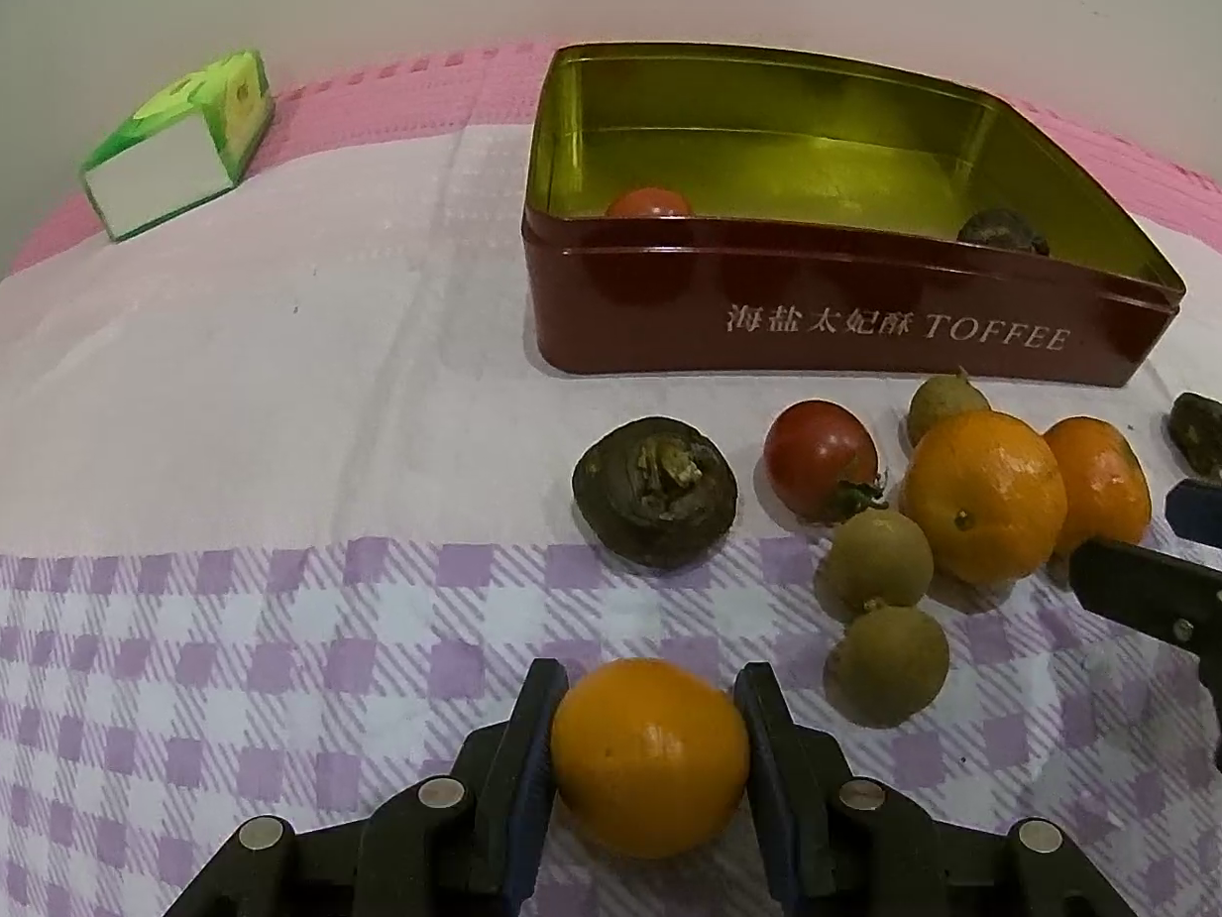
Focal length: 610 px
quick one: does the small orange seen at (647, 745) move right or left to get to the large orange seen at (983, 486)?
Right
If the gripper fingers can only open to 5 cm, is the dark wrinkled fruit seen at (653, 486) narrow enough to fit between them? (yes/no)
Yes
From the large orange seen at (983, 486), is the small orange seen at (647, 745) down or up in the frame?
Down
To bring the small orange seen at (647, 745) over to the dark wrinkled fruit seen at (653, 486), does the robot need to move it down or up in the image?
Up
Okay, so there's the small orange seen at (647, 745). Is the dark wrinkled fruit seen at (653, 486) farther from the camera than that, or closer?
Farther
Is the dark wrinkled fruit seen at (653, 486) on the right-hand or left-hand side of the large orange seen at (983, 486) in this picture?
Left
